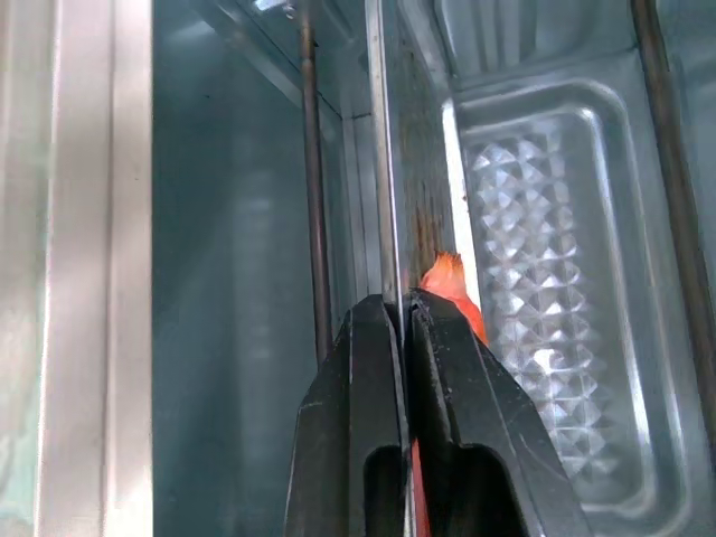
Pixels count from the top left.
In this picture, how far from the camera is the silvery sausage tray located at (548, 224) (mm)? 236 mm
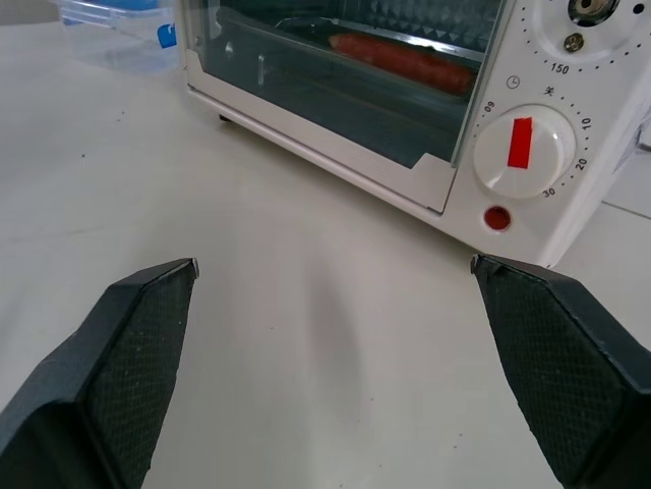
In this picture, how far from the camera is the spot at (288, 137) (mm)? 292 mm
